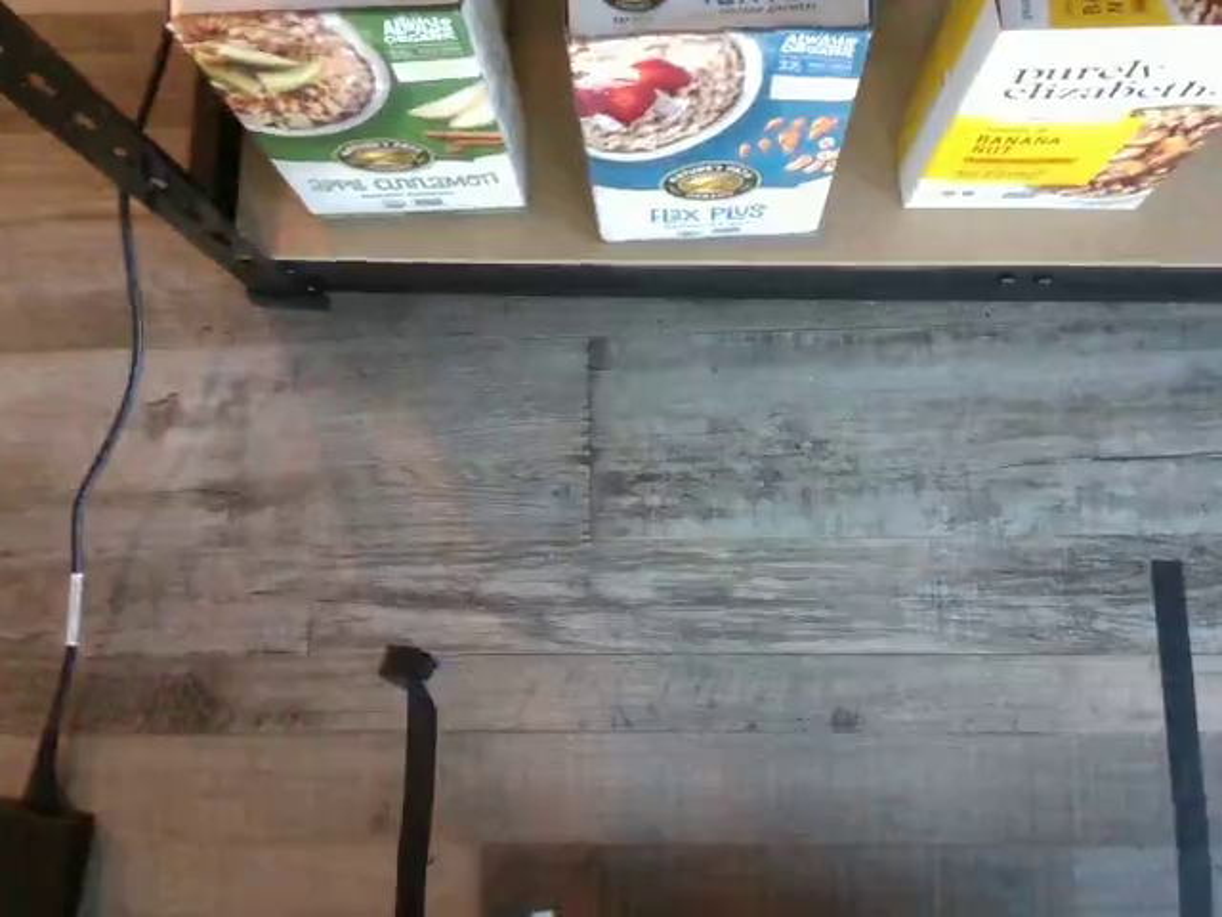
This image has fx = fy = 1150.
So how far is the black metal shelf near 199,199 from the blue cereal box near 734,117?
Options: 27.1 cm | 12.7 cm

27.1 cm

